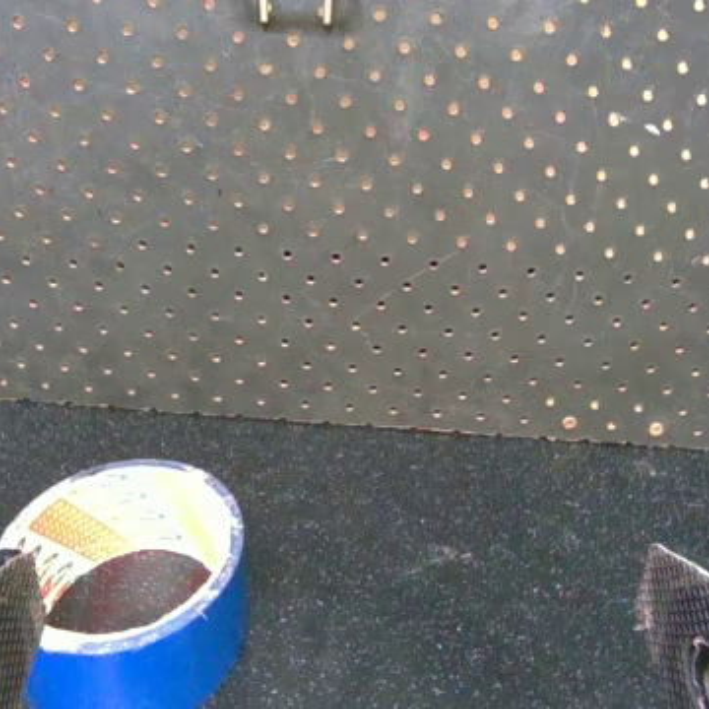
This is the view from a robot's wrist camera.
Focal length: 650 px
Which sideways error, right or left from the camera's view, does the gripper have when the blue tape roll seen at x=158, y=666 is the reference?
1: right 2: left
1
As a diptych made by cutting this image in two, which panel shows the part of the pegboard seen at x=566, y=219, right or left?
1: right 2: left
1
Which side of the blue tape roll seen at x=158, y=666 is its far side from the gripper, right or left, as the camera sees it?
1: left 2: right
1
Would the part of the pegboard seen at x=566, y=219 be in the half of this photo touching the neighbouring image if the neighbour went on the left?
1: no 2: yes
1
